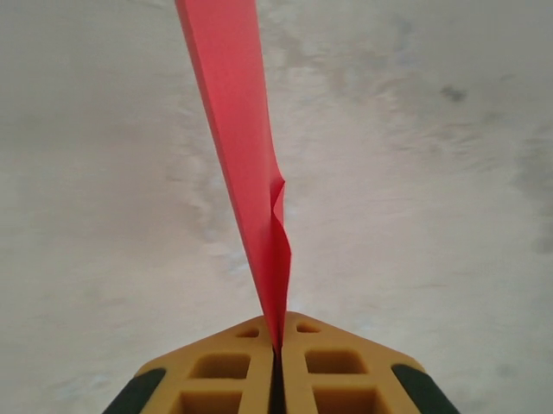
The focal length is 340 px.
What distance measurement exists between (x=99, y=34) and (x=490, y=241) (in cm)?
42.4

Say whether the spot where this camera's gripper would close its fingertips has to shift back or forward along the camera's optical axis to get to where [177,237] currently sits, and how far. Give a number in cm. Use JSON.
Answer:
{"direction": "forward", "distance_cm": 14.9}

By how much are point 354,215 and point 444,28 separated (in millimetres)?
250

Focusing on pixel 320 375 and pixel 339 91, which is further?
pixel 339 91

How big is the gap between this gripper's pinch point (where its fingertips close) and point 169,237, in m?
0.17

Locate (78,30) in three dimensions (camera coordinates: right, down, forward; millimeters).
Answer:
(-133, -119, 228)

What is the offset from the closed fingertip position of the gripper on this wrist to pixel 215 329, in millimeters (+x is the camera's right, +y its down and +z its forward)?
(-43, 58, 154)

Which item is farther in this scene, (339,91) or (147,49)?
(339,91)

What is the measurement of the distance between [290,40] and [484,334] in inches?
14.19

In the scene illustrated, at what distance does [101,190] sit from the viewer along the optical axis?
0.740ft

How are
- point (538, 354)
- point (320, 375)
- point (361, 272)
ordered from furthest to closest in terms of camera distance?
point (538, 354)
point (361, 272)
point (320, 375)

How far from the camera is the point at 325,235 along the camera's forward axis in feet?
0.95

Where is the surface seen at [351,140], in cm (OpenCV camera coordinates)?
(7.2, -6.0, 31.1)

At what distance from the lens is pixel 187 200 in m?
0.25

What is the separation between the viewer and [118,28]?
9.38 inches

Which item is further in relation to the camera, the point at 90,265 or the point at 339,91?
the point at 339,91

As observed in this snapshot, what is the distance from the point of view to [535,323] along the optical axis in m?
0.39

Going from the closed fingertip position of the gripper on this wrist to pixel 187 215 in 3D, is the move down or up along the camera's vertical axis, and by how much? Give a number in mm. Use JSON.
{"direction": "up", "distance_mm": 27}

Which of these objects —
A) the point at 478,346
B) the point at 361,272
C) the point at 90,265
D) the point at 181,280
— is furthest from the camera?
the point at 478,346

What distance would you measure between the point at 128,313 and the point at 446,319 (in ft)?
0.98

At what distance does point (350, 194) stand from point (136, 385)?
26.7 cm

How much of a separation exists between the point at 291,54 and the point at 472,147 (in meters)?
0.23

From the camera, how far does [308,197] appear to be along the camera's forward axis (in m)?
0.29

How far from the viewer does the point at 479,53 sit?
39.6 centimetres

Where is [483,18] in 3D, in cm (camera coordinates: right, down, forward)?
(25.6, -22.7, 40.5)

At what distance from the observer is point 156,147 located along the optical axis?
0.794ft

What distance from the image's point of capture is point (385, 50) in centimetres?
33.8
